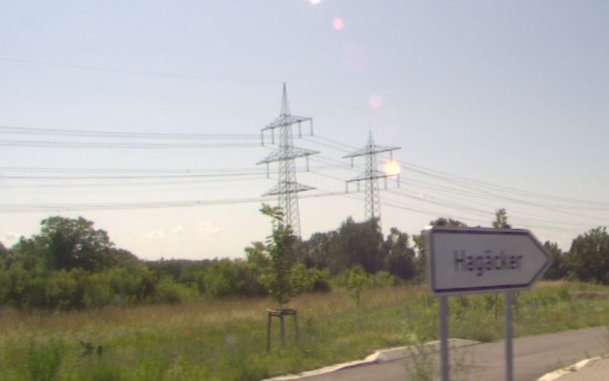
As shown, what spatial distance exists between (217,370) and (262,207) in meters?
8.82

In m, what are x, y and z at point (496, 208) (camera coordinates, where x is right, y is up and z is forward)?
(7.54, -0.61, 29.40)

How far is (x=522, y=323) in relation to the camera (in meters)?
23.6

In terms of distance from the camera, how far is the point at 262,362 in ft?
40.4

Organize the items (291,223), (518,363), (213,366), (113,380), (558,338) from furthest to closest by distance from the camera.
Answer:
(291,223), (558,338), (518,363), (213,366), (113,380)

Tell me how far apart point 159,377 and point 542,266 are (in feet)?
23.9

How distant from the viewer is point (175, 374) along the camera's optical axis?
38.5ft

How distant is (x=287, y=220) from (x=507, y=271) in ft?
50.6

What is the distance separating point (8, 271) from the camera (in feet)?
173

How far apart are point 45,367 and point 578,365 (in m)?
8.05

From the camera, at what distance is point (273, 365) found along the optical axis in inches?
496

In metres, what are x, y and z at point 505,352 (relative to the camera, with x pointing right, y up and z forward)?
(4.25, -3.30, 15.52)

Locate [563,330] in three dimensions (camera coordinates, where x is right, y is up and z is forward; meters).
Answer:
(7.95, -4.07, 22.15)

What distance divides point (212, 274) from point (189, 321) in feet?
107

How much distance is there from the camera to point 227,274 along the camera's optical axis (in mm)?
68285

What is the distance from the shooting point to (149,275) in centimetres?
6062

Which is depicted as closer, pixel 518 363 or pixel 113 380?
pixel 113 380

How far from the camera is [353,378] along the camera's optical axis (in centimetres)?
1190

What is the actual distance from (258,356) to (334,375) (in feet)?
6.20

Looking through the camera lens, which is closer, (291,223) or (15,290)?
(291,223)

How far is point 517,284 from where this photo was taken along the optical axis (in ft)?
18.2

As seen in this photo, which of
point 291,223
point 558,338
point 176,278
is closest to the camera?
point 558,338

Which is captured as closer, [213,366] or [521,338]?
[213,366]
